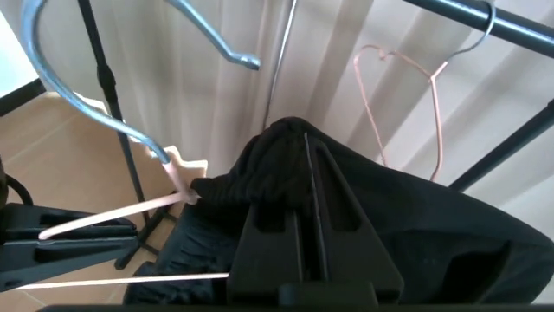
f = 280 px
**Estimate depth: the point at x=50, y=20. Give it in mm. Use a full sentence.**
The depth at the point at x=50, y=20 is 1091 mm.

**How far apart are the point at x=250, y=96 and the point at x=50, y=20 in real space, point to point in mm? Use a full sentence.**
A string stretched from the point at x=250, y=96 to the point at x=50, y=20 would measure 883 mm.

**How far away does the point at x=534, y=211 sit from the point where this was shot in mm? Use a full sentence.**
The camera's distance to the point at x=534, y=211 comes out to 815 mm.

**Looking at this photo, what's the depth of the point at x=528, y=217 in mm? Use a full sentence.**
The distance between the lens and the point at x=528, y=217 is 837 mm.

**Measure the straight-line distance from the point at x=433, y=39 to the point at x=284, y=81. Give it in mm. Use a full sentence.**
The 3D distance between the point at x=433, y=39 and the point at x=284, y=81 comes to 412 mm.

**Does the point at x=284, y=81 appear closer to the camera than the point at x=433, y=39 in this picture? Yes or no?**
no

